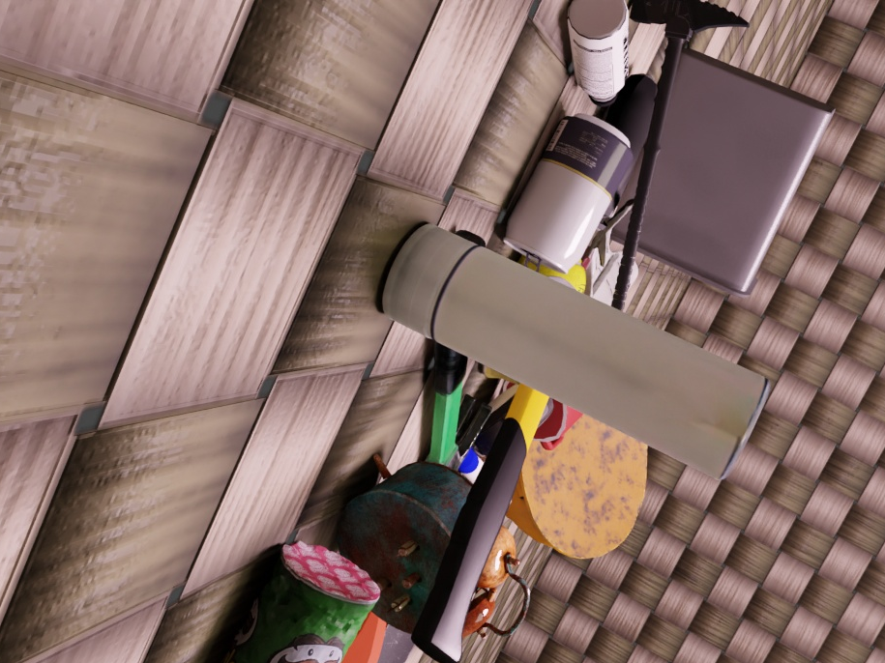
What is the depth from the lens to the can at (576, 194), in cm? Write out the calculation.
Edges: (608, 122), (535, 257)
Physical size across the view ≈ 12.1 cm
Apparent size = sqrt((608 - 535)^2 + (257 - 122)^2) = 153 px
Focal length ≈ 890 px
Distance from the camera = focal length * physical size / apparent size = 890 * 12.1 / 153 = 70.4 cm
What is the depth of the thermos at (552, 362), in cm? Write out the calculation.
Edges: (393, 259), (752, 432)
Physical size across the view ≈ 23.8 cm
Apparent size = sqrt((752 - 393)^2 + (432 - 259)^2) = 399 px
Distance from the camera = focal length * physical size / apparent size = 890 * 23.8 / 399 = 53.1 cm
